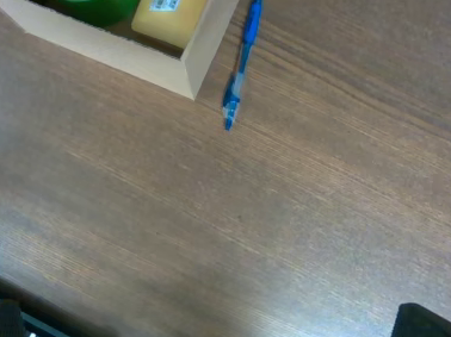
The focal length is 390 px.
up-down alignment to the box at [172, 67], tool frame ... Up 2.3 centimetres.
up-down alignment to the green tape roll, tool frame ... Up 6.7 centimetres.
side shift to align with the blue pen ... Right 1.8 centimetres.
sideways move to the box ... Left 3.2 centimetres.
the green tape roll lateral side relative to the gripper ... Left.
